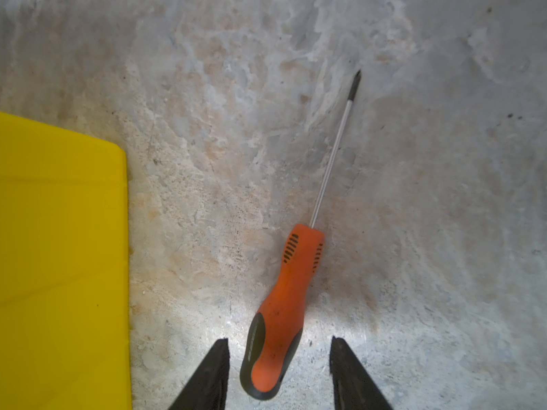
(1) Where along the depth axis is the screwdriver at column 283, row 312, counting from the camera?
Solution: Approximately 11.1 cm.
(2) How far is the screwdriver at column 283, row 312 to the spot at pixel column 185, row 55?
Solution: Approximately 13.9 cm.
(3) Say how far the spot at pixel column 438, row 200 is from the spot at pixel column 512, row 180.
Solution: Approximately 3.2 cm.
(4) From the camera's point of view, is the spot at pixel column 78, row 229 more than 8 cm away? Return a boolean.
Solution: True
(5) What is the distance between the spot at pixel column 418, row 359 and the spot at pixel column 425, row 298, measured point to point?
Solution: Approximately 3.1 cm.
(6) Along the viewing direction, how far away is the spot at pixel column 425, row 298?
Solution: Approximately 11.2 cm.
